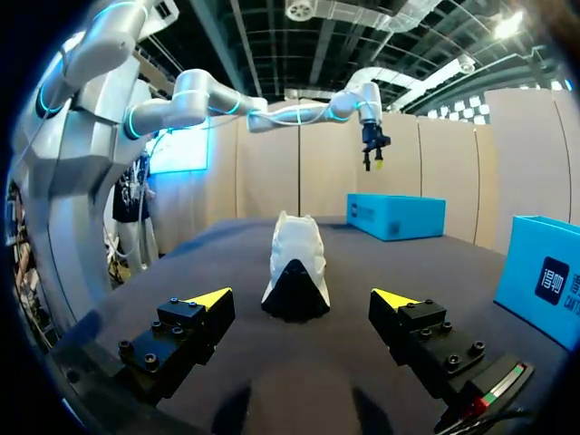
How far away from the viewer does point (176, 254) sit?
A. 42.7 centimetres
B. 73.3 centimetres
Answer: A
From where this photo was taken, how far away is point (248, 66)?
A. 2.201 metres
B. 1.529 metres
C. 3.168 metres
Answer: C
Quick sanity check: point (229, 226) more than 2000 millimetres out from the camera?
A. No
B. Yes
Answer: A
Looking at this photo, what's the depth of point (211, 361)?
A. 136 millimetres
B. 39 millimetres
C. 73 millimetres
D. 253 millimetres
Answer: A
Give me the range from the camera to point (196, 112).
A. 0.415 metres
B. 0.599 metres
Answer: A
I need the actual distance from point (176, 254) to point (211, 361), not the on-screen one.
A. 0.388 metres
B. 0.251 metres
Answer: A
